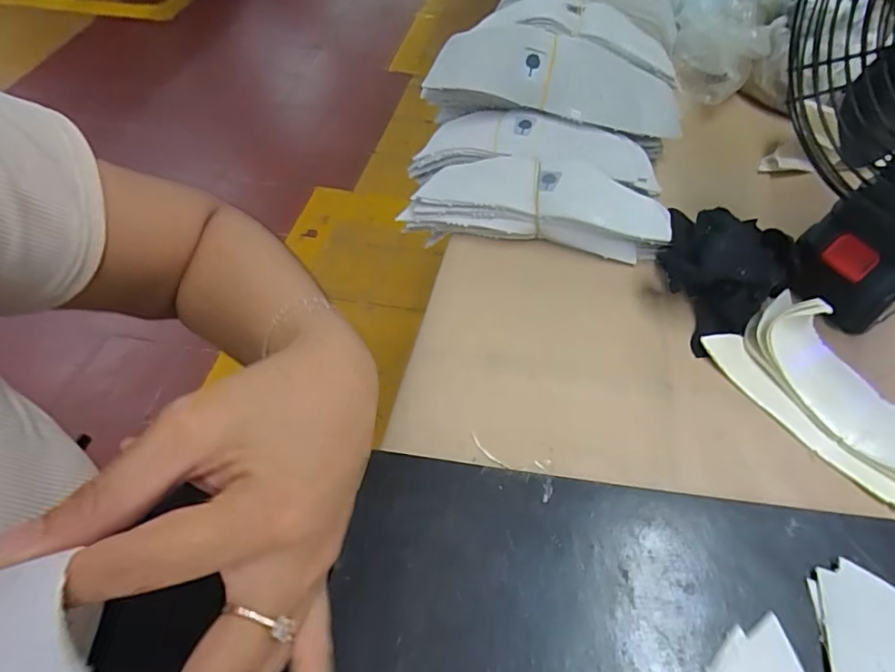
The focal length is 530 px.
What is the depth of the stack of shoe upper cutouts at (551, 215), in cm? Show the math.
Endpoints: (418, 187), (671, 227)
True size ≈ 20.5 cm
Size in pixels = √((671 - 418)² + (227 - 187)²) = 256 px
Depth = focal length × true size / size in pixels = 530 × 20.5 / 256 = 42.4 cm
